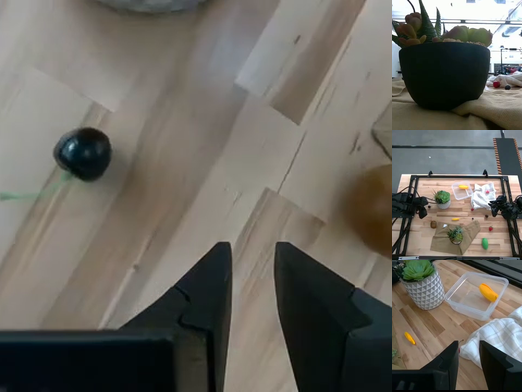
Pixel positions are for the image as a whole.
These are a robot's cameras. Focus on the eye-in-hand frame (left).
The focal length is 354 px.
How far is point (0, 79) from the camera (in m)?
0.162
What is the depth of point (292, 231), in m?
0.213
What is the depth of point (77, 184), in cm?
17.4
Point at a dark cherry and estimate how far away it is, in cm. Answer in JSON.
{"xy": [83, 155], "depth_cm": 15.6}
